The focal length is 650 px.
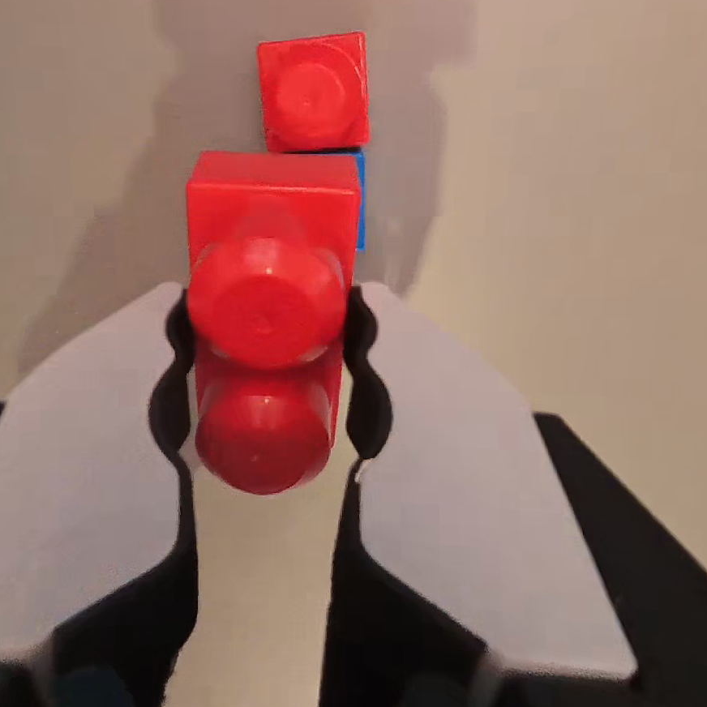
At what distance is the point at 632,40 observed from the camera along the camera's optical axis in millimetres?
222

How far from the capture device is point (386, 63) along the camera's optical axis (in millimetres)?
222

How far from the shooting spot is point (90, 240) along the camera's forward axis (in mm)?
245

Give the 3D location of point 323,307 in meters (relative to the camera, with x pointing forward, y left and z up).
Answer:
(0.106, 0.006, 0.008)

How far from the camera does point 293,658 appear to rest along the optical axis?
0.338 meters

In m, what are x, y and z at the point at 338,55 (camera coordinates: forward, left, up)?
(0.173, 0.006, 0.080)

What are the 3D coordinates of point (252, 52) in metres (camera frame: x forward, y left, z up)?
(0.219, 0.037, 0.104)

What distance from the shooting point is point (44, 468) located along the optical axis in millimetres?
78

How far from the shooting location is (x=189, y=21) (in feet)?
0.704

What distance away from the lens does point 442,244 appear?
0.815ft

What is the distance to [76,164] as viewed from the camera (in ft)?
0.764

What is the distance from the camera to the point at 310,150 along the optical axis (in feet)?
0.600
